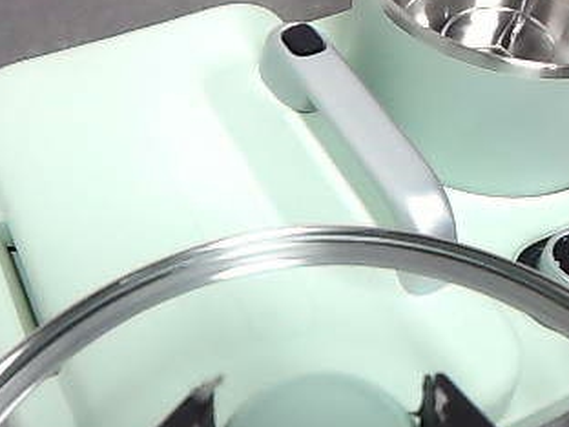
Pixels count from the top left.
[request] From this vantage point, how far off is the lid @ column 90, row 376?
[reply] about 12.3 inches
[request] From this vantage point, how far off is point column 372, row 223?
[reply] about 13.9 inches
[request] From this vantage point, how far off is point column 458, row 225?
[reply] about 15.3 inches
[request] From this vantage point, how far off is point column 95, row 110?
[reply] about 15.7 inches
